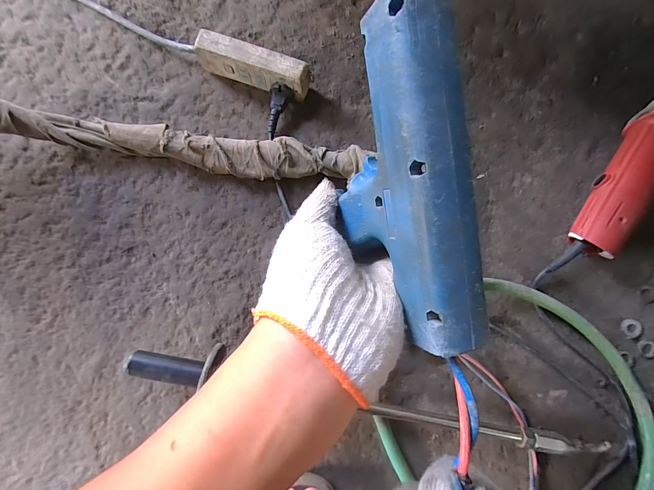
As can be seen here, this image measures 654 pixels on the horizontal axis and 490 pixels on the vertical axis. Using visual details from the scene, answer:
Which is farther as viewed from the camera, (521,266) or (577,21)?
(577,21)

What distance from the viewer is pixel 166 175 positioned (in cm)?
46.0

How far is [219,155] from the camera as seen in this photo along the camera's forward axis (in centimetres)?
43.3

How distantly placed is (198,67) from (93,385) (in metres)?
0.463

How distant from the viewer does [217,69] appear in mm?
462

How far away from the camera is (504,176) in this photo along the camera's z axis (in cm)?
47.4

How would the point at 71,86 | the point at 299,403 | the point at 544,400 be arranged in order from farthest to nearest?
the point at 71,86, the point at 544,400, the point at 299,403

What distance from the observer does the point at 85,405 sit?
0.416 meters

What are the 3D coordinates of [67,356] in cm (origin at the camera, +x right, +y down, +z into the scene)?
(-34.0, 14.6, 42.5)

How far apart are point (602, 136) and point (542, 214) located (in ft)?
0.529

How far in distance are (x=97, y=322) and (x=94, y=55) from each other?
1.286 feet

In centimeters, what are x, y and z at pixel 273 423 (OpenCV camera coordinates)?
(-2.3, 7.8, 14.1)

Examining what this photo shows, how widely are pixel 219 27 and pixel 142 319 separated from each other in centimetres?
44.4

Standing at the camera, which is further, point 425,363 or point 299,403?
point 425,363

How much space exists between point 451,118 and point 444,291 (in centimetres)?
7.9

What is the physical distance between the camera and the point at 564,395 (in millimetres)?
420

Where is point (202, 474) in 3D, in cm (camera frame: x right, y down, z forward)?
(-5.4, 9.9, 14.0)

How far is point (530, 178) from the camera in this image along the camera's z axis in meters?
0.470

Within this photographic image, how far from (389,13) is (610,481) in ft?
1.905

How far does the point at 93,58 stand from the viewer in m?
0.482

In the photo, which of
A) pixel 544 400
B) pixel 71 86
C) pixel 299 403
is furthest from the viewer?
pixel 71 86

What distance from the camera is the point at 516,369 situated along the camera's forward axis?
428 mm

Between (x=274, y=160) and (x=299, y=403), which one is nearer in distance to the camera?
(x=299, y=403)
